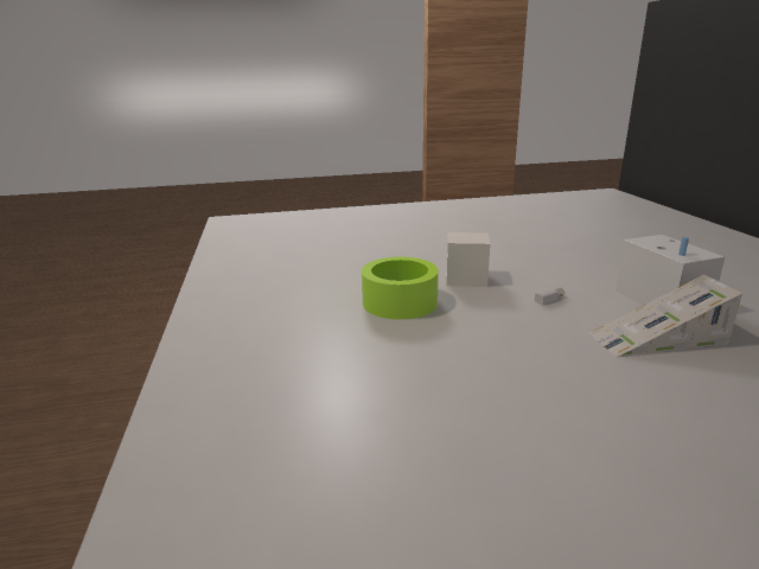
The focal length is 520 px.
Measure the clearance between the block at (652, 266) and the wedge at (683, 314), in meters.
0.009

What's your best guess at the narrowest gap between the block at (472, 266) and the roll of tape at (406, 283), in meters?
0.038

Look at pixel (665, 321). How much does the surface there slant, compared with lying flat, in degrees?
24

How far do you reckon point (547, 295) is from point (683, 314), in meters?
0.162

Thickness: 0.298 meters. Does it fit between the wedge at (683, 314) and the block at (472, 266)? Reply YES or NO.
NO

